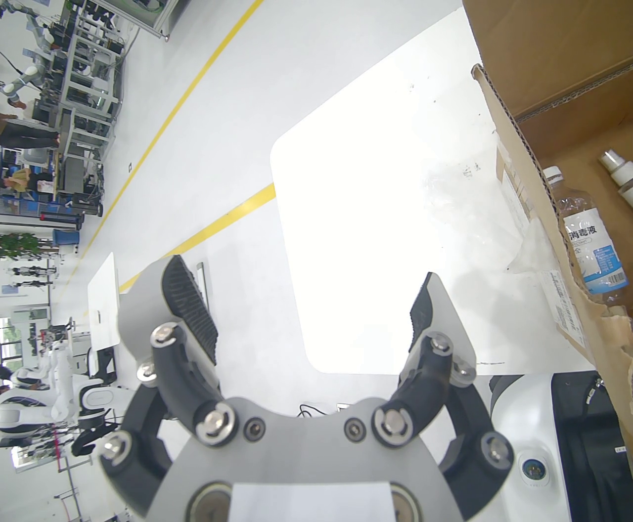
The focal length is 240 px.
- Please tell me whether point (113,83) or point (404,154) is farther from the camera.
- Point (113,83)
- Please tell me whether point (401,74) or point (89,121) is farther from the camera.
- Point (89,121)
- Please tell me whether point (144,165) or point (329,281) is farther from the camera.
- Point (144,165)
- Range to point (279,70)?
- Roughly 142 centimeters
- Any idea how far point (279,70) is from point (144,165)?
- Roughly 211 centimeters
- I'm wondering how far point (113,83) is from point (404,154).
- Roughly 499 centimeters
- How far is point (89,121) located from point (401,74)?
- Roughly 513 centimeters
